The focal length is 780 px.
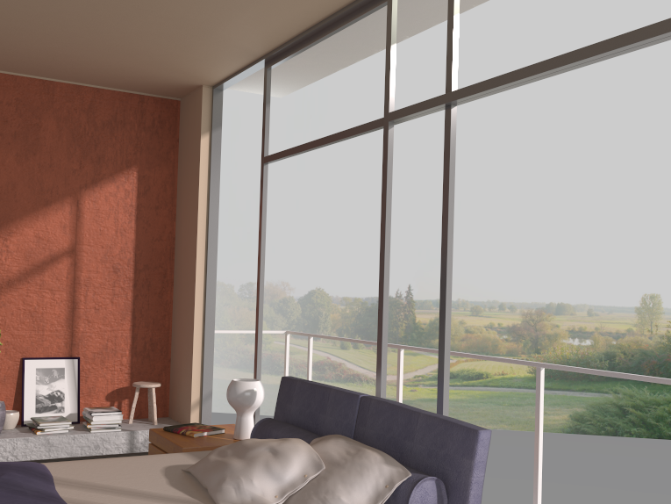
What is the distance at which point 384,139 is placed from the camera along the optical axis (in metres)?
4.30

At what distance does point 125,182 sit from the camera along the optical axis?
6.84 meters

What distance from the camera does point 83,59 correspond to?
5.97m

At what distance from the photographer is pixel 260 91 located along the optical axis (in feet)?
22.3

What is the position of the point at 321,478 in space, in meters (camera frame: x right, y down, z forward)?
(-0.06, 0.90, 3.05)

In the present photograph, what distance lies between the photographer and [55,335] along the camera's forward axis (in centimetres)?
650

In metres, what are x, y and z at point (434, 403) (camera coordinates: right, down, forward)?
(2.91, 4.45, 22.78)

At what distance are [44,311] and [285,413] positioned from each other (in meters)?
3.17

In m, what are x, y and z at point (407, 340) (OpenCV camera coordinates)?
(2.13, 2.62, 23.03)

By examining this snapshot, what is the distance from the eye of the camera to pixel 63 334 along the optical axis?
21.4 ft

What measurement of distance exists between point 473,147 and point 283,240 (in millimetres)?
6303

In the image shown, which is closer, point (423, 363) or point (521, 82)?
point (521, 82)

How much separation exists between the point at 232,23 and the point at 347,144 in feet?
61.4

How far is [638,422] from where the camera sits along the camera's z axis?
71.6ft

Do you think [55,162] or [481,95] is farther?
[55,162]

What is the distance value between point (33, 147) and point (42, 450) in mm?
2475

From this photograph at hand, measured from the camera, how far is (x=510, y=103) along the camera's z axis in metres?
22.9

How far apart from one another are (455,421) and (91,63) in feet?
14.5

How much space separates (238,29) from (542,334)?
1882 cm

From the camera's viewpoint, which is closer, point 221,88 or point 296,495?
point 296,495

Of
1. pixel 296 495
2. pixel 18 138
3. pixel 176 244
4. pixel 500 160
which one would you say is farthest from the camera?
pixel 500 160

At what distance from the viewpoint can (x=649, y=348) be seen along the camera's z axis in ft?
71.8

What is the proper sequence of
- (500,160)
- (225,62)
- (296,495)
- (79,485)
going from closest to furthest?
(296,495), (79,485), (225,62), (500,160)
